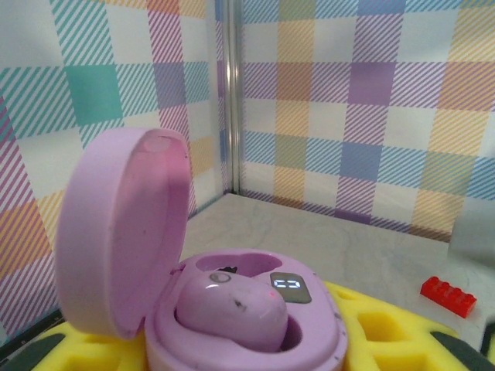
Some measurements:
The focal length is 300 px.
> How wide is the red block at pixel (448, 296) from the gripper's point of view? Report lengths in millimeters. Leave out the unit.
35
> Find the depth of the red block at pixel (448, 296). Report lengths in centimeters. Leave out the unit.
44.5
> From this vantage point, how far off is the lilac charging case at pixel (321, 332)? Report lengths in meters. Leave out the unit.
0.058
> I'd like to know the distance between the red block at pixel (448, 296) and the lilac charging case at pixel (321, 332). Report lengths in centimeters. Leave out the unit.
50.3
